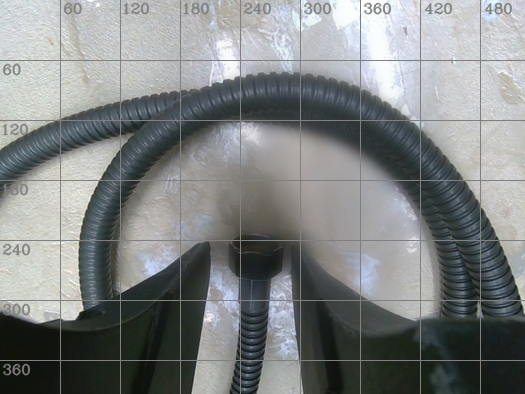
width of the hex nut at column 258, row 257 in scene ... 2.3 centimeters
